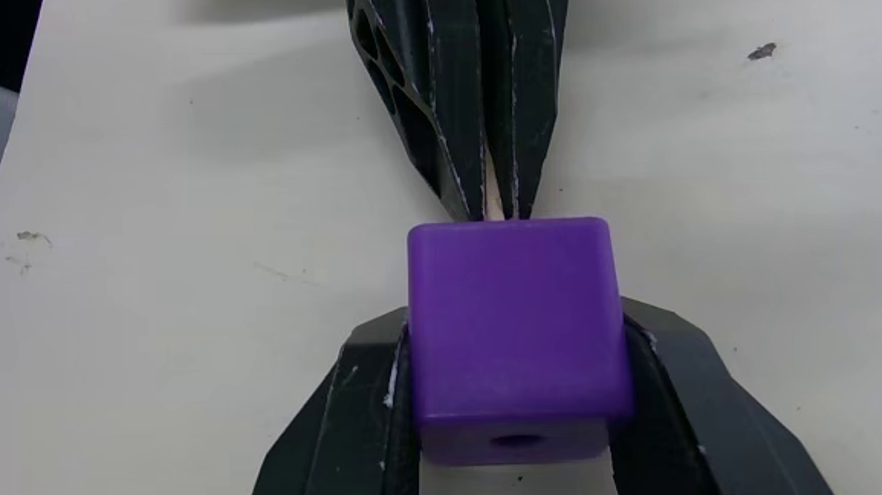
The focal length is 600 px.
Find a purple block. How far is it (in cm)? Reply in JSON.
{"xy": [515, 310], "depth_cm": 7.8}
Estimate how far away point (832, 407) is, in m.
0.10
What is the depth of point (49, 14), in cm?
13.9
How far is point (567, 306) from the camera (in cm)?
7.7
